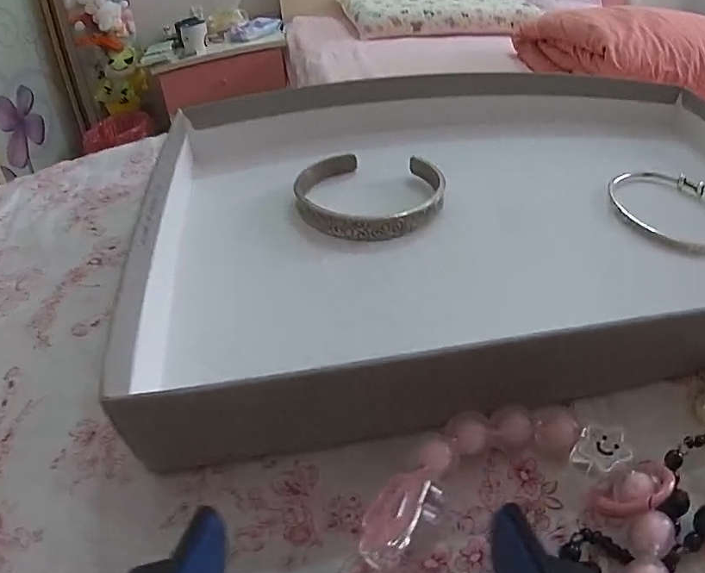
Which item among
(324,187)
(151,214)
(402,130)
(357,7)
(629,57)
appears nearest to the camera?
(151,214)

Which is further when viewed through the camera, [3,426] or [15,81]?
[15,81]

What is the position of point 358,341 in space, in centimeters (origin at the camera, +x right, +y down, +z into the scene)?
(0.2, 1.8, 17.6)

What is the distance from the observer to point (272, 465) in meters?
0.14

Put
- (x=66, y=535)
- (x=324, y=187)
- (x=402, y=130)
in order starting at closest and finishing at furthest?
(x=66, y=535), (x=324, y=187), (x=402, y=130)

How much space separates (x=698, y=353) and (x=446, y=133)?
0.20 metres

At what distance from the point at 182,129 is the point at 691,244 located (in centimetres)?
26.0

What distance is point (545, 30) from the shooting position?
4.166ft

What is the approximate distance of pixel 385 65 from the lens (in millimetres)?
1386

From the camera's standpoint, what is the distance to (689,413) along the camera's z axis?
5.65 inches

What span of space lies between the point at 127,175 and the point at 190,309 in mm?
157

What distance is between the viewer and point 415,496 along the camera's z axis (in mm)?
127

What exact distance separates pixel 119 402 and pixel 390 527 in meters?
0.07

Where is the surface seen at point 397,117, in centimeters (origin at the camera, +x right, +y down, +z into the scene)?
(2.5, -9.9, 29.7)

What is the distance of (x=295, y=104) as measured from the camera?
0.949 feet

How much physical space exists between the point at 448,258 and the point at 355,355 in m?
0.06

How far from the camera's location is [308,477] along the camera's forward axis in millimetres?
139

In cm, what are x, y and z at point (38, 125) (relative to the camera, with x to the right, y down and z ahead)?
(-109.4, -62.2, 158.5)

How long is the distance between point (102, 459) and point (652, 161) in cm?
31.6

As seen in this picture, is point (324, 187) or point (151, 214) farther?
point (324, 187)

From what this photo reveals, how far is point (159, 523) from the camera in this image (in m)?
0.13

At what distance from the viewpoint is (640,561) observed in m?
0.10

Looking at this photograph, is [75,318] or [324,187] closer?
[75,318]
